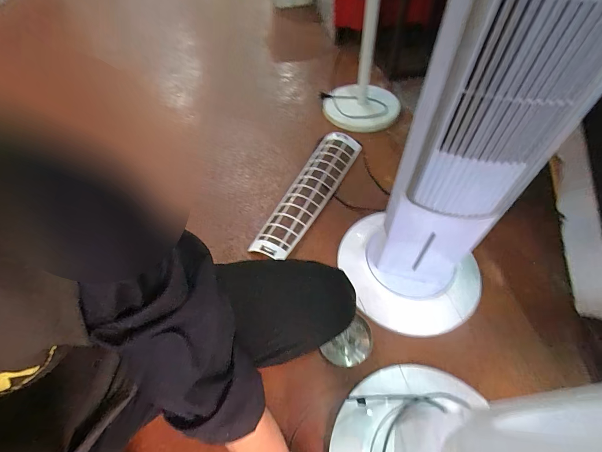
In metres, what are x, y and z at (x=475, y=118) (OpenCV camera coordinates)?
(0.192, -0.119, 0.324)

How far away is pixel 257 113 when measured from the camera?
1362 mm

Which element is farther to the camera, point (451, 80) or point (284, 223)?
point (284, 223)

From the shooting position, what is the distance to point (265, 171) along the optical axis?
1010 millimetres

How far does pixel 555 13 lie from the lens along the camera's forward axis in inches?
9.23

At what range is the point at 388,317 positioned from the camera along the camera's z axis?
2.166 feet

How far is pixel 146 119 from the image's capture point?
5.080ft

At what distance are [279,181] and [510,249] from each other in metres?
0.678

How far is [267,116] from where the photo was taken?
133.4 cm

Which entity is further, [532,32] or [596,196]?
[596,196]

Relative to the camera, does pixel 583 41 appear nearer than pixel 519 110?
Yes

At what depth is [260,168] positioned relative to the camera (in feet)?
3.355

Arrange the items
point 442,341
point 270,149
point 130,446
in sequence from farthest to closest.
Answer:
point 270,149, point 442,341, point 130,446

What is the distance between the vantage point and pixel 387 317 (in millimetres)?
660

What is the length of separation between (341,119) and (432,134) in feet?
2.768

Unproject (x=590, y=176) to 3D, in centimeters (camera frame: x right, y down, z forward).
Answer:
(49.7, -8.5, 50.3)

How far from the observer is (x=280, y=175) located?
0.993 meters

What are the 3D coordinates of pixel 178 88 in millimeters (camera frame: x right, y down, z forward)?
(-662, -747, 1606)

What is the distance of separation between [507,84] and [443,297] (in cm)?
48.9

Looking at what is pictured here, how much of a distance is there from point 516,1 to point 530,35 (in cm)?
3.1

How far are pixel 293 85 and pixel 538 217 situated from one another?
1.087 meters

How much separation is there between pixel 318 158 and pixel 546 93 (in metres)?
0.728

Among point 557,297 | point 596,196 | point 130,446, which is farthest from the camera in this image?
point 557,297
